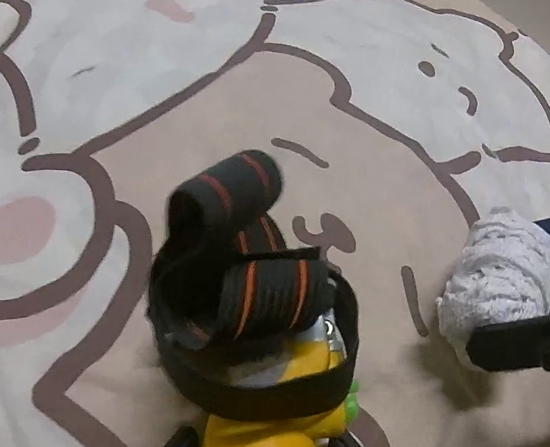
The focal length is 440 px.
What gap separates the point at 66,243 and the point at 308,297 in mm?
137

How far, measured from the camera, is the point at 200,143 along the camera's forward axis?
0.24 m

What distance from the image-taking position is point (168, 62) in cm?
28.4

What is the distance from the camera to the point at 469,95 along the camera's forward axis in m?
0.32

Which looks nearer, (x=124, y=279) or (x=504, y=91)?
(x=124, y=279)

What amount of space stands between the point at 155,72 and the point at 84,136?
7.0cm

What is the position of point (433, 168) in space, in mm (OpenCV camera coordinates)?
(95, -37, 258)

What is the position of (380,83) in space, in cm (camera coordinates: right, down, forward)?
(7.4, -10.4, 30.5)

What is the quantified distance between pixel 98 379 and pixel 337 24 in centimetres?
32.7

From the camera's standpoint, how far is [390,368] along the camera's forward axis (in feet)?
0.58

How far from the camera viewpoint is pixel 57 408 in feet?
0.47

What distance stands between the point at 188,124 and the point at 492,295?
0.595ft

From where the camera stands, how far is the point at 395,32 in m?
0.36

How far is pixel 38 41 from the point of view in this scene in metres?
0.28

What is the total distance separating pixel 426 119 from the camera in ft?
0.94

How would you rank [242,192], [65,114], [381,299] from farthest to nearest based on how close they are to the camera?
1. [65,114]
2. [381,299]
3. [242,192]

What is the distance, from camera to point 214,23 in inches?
12.74

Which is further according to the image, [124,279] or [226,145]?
[226,145]

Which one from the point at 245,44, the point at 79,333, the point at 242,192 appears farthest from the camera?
the point at 245,44

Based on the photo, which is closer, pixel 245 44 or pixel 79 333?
pixel 79 333

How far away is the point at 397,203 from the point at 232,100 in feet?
0.38

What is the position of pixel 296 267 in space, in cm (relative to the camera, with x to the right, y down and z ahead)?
(0.5, 1.0, 10.3)

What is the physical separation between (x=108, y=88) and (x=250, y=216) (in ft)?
0.68
